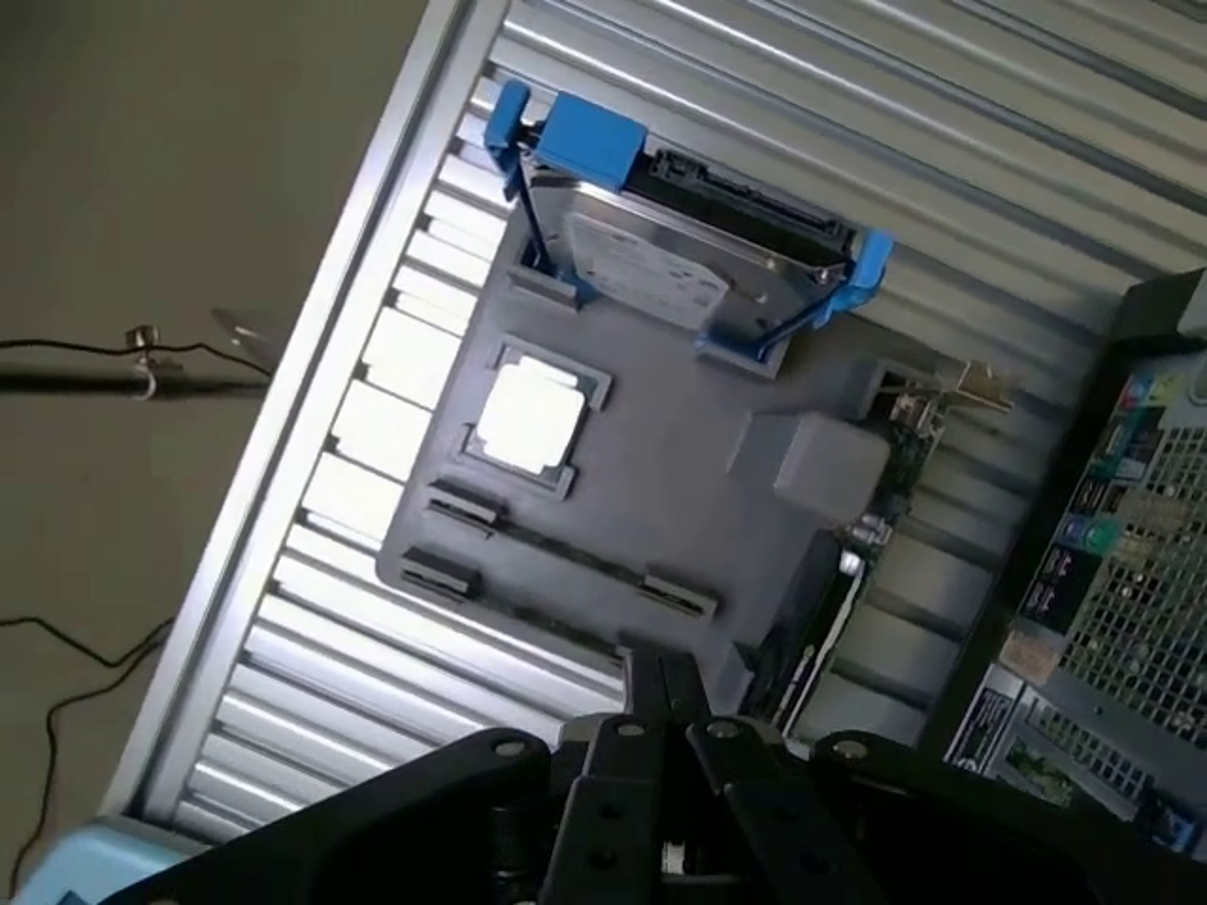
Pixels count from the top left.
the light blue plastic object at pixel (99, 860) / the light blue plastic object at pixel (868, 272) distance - 41 centimeters
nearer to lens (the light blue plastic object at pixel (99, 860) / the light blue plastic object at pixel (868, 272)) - the light blue plastic object at pixel (868, 272)
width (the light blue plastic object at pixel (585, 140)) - 3 centimeters
